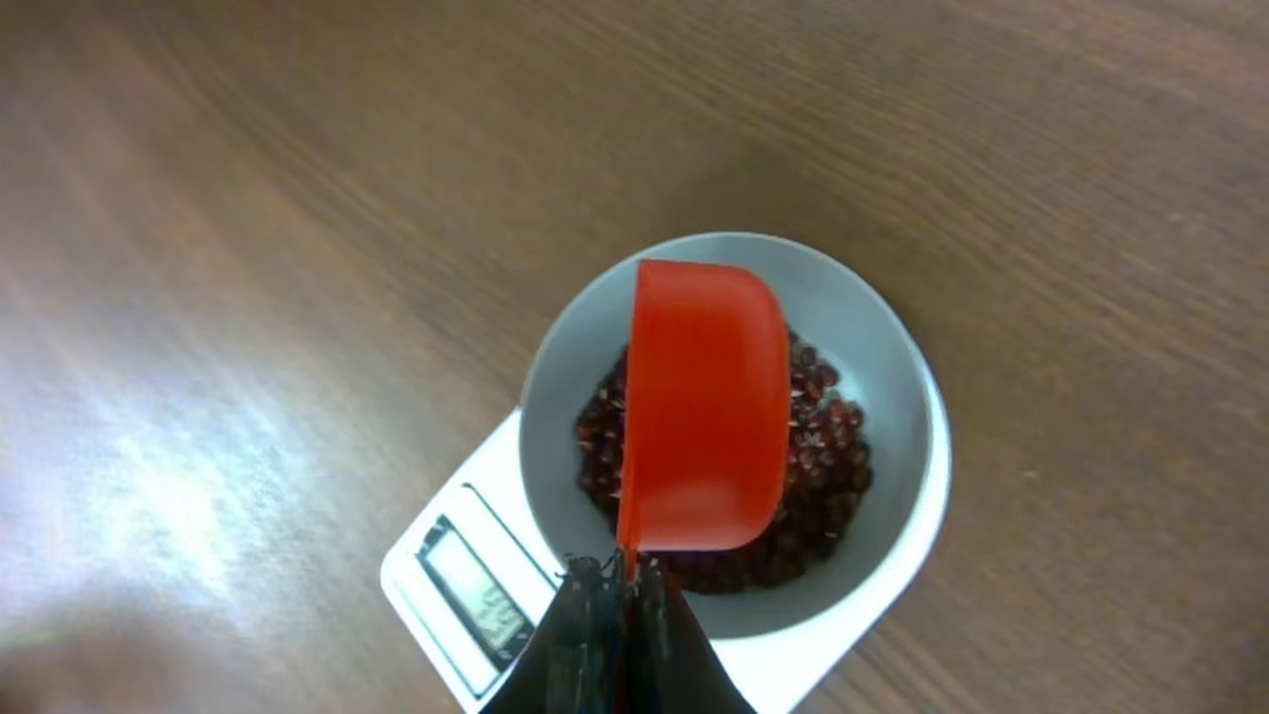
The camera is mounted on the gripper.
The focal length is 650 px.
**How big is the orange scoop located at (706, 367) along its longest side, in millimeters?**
51mm

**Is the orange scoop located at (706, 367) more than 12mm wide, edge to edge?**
yes

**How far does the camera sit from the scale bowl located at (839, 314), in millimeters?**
205mm

